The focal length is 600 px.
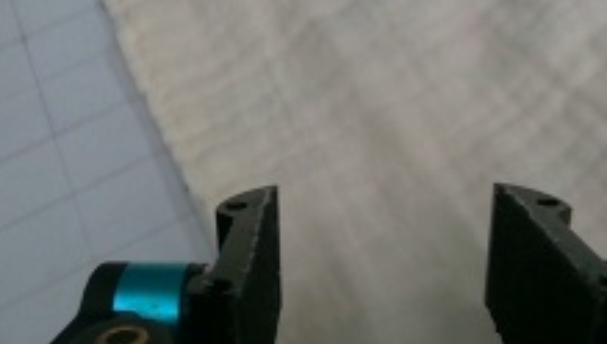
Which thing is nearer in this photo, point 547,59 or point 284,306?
point 284,306

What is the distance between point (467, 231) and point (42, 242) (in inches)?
3.61

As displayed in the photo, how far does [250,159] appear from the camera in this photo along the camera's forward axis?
0.137 metres

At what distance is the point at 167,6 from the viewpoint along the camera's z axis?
0.169 m

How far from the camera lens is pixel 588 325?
6.4cm

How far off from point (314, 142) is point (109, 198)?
4.8 centimetres

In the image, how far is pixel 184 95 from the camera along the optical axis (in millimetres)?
151

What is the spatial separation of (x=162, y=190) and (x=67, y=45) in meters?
0.059

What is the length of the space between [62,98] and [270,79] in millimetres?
55

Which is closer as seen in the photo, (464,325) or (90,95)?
(464,325)

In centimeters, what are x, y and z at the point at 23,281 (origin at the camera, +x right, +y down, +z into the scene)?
(-6.0, 2.4, 13.0)

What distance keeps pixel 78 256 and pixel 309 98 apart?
2.47 inches

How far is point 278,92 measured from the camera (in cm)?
14.6

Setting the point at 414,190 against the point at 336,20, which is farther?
the point at 336,20

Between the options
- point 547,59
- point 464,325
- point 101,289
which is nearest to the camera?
point 101,289

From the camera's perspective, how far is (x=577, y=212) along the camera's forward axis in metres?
0.117

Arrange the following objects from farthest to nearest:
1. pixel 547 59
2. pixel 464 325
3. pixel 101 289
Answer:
pixel 547 59
pixel 464 325
pixel 101 289

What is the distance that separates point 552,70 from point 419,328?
6.8 cm

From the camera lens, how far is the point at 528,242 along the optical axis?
0.080 m

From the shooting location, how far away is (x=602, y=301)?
6.2 cm

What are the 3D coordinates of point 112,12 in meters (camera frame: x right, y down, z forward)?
(-0.053, -0.044, 0.172)

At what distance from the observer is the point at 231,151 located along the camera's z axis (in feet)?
0.457

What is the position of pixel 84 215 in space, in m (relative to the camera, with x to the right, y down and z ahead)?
(-0.049, 0.010, 0.137)
